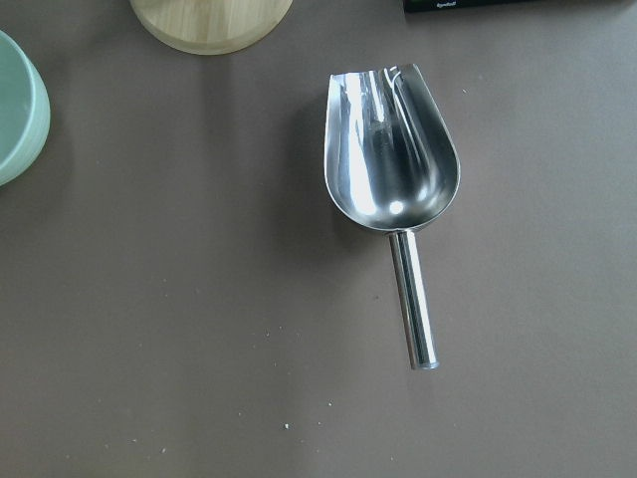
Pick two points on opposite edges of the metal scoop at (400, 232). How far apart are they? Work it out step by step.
Real size ≈ 23.4 cm
Edges: (378, 71), (420, 368)
Apparent size = √((420 − 378)² + (368 − 71)²) = 300 px
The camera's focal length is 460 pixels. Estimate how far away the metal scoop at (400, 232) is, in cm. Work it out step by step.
Distance from the camera = focal length × real size ÷ apparent size = 460 × 23.4 ÷ 300 = 35.9 cm
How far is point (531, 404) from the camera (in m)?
0.35
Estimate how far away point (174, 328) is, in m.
0.37
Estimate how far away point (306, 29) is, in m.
0.39
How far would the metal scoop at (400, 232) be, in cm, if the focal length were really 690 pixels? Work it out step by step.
Distance from the camera = focal length × real size ÷ apparent size = 690 × 23.4 ÷ 300 = 53.8 cm
